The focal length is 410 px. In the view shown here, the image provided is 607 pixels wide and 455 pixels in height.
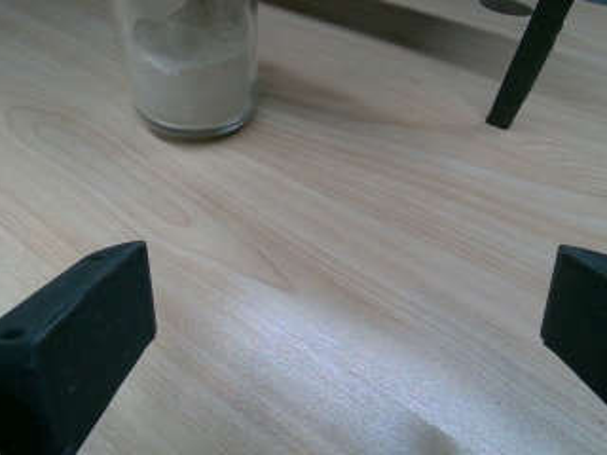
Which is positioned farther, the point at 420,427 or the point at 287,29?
the point at 287,29

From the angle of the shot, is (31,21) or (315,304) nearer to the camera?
(315,304)

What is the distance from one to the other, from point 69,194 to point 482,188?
15.6 cm

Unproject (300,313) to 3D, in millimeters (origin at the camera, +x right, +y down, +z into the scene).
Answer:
(-1, 25, 120)

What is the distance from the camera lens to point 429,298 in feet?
0.419

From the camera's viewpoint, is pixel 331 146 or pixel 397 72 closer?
pixel 331 146

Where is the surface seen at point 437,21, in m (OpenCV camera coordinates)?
(0.098, -0.150, 0.298)

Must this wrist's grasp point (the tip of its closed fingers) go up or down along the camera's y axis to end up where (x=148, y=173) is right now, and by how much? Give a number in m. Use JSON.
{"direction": "up", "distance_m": 0.027}

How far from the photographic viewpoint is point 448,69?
242 millimetres

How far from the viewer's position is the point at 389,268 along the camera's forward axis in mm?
134

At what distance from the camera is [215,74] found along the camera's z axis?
0.151 m

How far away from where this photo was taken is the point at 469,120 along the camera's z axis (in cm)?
20.4

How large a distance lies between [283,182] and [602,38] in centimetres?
29.8

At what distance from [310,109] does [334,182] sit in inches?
2.11

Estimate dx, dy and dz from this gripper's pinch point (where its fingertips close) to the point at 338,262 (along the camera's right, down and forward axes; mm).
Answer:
(1, 5, 22)

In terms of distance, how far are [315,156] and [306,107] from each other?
0.039 meters

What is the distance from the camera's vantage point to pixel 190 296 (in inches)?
4.72

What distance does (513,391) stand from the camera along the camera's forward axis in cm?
10.9

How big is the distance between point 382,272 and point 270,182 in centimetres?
5.5

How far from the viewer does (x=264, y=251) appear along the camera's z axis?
134 millimetres

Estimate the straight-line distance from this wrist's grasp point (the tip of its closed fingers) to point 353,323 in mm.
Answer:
23

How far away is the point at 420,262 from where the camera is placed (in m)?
0.137

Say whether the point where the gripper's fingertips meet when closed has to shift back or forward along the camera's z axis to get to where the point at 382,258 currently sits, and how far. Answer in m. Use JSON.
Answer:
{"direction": "forward", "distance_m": 0.025}

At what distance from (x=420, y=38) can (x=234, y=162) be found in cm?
18.0

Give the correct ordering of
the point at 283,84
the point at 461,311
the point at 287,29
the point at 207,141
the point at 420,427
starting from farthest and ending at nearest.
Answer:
1. the point at 287,29
2. the point at 283,84
3. the point at 207,141
4. the point at 461,311
5. the point at 420,427

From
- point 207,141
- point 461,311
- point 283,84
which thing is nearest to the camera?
point 461,311

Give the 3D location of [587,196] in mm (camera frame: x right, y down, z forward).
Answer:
(120, -13, 171)
